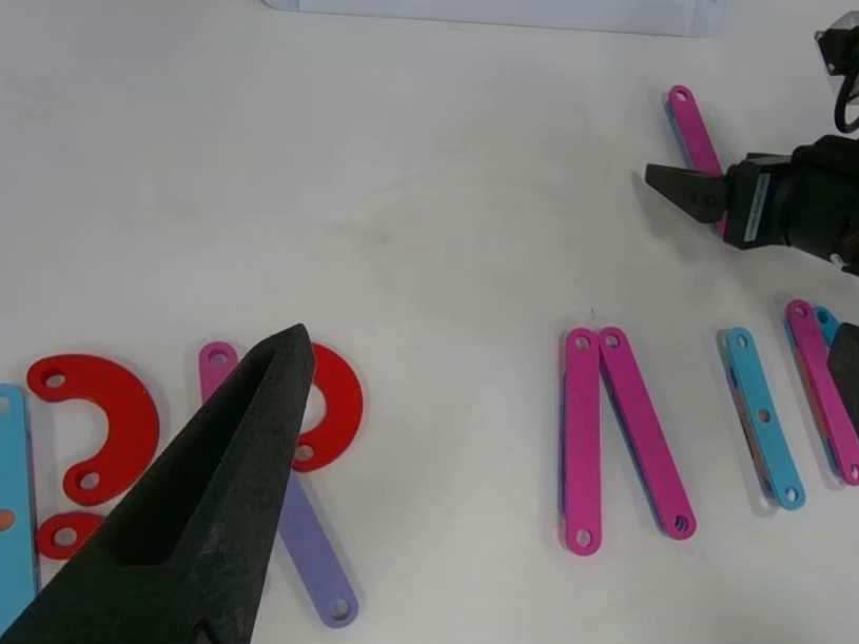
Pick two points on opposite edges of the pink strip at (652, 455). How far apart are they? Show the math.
Actual size ≈ 12.8 cm
Edges: (605, 329), (684, 538)
Size in the image = √((684 − 605)² + (538 − 329)²) = 223 px
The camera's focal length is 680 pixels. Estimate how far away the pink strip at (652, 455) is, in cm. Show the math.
Distance = focal length × actual size ÷ size in the image = 680 × 12.8 ÷ 223 = 39.0 cm
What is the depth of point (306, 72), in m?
0.414
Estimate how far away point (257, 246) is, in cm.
36.6
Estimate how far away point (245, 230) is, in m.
0.367
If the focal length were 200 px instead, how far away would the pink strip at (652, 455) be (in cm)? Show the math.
Distance = focal length × actual size ÷ size in the image = 200 × 12.8 ÷ 223 = 11.5 cm
